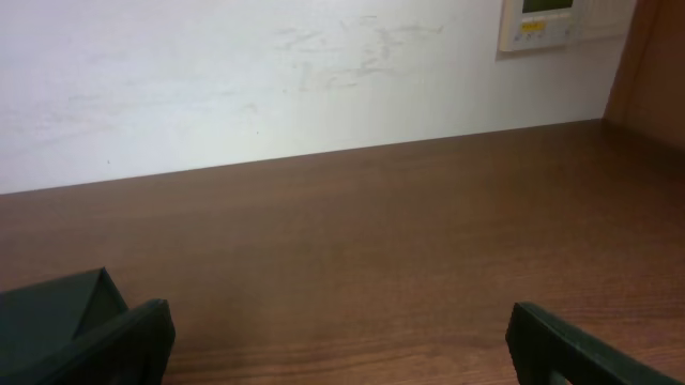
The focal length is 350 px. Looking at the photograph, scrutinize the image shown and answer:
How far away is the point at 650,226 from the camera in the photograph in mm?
372

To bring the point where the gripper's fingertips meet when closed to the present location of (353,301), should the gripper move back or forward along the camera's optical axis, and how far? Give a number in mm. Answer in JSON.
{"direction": "forward", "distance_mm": 227}

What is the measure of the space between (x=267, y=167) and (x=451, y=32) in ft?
1.231

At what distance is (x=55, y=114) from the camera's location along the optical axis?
1.816 ft

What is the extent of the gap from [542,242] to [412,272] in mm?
146

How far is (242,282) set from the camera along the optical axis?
1.172ft

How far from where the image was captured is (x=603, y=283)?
1.020ft

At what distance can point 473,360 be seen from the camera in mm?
260

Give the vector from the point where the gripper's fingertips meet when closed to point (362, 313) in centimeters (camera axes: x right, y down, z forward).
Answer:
(2.1, 7.4, 21.3)

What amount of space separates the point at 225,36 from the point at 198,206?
0.262 metres

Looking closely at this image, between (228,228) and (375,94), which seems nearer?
(228,228)

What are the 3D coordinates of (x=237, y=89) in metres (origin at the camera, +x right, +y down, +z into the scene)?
(-0.167, -0.167, 0.566)

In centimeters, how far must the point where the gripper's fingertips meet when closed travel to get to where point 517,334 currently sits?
4.7

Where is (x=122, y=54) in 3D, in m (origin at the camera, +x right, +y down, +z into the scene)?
(-0.330, -0.209, 0.523)

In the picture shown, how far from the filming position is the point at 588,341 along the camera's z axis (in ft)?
0.227

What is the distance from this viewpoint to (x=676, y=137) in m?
0.518

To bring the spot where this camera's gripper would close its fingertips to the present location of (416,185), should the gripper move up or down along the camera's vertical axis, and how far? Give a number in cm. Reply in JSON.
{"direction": "up", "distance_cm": 4.3}

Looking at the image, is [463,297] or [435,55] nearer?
[463,297]

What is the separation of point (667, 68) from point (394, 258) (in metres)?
0.531

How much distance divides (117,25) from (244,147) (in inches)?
10.01

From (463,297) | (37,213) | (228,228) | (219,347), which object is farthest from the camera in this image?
(37,213)

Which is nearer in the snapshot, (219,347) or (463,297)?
(219,347)

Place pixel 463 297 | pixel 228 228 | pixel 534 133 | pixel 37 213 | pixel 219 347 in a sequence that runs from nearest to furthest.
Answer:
pixel 219 347, pixel 463 297, pixel 228 228, pixel 37 213, pixel 534 133

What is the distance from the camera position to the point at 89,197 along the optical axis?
22.25 inches

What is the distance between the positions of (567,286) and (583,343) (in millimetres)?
296

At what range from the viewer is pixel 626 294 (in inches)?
11.74

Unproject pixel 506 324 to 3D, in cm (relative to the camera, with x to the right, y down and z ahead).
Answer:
(13.8, 11.0, 28.4)
